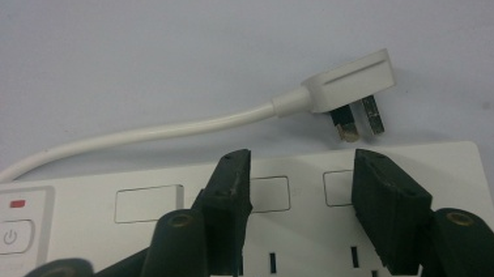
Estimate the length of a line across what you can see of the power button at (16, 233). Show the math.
True size ≈ 1.3 cm
Opposite edges: (16, 221), (16, 252)
Apparent size = 252 - 221 = 31 px
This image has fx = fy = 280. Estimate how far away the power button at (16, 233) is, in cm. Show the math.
Depth = focal length × true size / apparent size = 280 × 1.3 / 31 = 11.7 cm
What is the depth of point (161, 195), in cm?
11.7
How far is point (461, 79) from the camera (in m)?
0.14
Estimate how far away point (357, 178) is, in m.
0.09
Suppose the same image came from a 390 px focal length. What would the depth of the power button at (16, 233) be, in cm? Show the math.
Depth = focal length × true size / apparent size = 390 × 1.3 / 31 = 16.4 cm
